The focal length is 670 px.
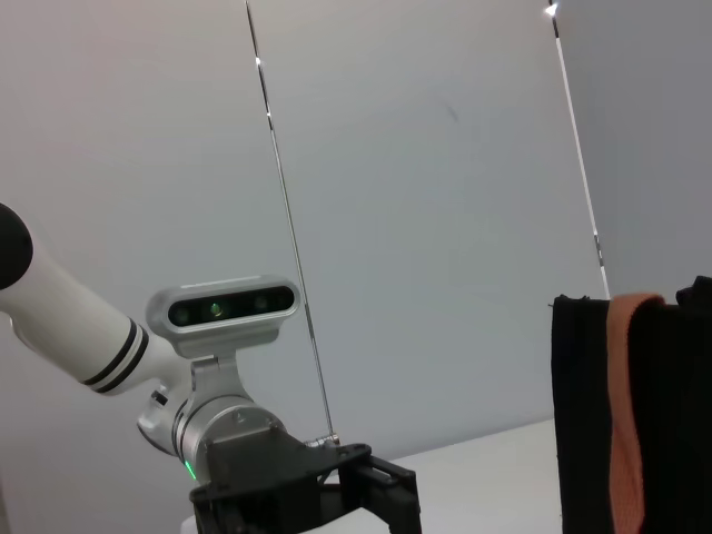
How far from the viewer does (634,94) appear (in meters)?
0.79

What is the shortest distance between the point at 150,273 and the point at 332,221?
0.755 ft

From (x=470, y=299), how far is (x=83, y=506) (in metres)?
0.53

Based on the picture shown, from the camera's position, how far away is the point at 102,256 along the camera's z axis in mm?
809

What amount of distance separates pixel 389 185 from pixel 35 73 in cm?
44.5

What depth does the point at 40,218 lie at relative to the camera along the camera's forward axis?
2.617 ft

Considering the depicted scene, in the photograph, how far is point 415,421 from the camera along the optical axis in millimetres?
870

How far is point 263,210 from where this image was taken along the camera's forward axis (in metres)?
0.84

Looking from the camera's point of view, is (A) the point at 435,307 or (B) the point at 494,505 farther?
(A) the point at 435,307

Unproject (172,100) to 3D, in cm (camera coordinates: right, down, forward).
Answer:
(-23.3, -20.5, 82.9)

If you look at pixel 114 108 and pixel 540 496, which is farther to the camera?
pixel 114 108

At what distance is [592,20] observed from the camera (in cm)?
83.4

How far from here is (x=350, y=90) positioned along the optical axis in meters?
0.87

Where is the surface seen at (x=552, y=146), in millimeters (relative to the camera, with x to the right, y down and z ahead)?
(255, -165, 914)

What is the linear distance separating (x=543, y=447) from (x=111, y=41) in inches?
27.99

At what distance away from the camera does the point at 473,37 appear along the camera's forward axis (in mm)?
896

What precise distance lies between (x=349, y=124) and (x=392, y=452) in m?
0.42

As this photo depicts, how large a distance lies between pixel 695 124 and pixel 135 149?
2.072ft

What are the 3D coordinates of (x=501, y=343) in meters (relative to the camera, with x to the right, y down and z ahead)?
(0.182, 0.099, 0.894)

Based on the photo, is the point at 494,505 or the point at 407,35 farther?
the point at 407,35

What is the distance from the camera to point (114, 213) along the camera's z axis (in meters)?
0.81
